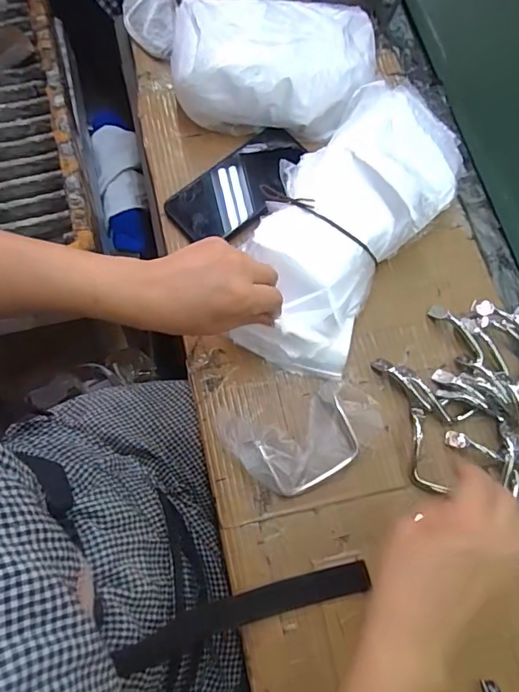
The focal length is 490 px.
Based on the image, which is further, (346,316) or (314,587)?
(346,316)

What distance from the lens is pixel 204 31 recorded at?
492 mm

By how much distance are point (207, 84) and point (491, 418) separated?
43.5cm

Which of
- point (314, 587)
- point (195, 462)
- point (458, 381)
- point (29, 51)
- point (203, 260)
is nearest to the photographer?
point (203, 260)

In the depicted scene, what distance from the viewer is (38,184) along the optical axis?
0.687 meters

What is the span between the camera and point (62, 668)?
0.229 metres

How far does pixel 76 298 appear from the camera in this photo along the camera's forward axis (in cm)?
36.3

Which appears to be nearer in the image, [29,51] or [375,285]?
[375,285]

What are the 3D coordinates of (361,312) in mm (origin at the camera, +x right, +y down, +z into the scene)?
(103, -34, 494)

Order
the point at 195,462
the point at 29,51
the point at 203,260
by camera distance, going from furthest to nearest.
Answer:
the point at 29,51
the point at 195,462
the point at 203,260

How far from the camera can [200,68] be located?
0.490 meters

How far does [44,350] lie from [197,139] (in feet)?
2.089

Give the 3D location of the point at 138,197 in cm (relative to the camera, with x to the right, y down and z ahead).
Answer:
(-21.4, -26.2, 86.3)

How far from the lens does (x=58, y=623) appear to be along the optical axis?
0.237 meters

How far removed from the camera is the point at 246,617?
391 mm

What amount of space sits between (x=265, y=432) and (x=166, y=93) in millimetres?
418

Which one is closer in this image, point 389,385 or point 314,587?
point 314,587

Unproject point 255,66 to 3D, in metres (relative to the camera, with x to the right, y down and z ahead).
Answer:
(-0.004, -0.286, 0.499)

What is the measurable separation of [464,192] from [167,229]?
328mm

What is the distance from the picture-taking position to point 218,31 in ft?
1.625

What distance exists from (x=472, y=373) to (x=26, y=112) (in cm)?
71.2

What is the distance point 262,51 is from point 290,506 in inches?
17.78

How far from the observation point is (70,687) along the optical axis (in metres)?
0.229
